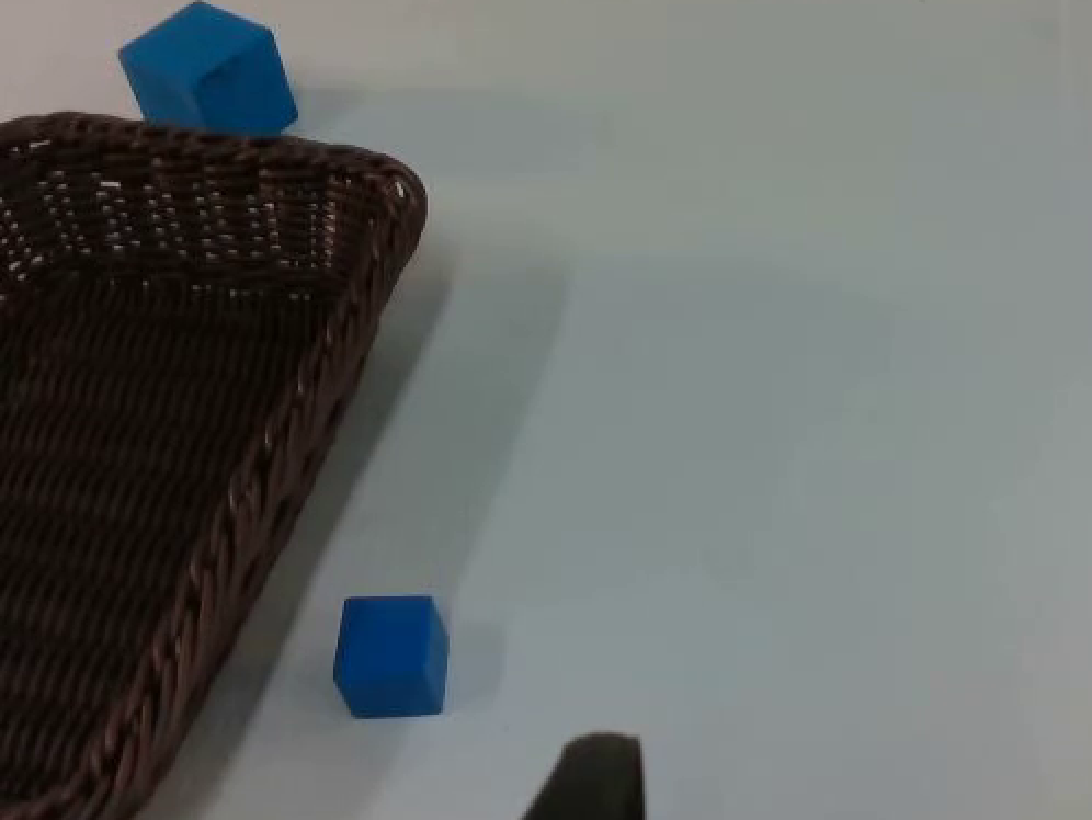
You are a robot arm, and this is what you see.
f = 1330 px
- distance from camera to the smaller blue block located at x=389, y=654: 42.5 centimeters
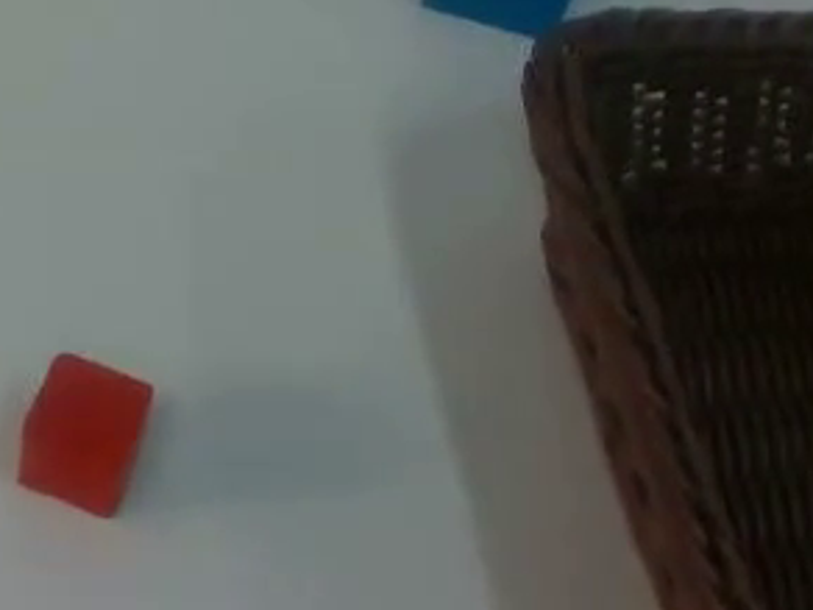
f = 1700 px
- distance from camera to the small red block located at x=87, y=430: 44.8 centimeters
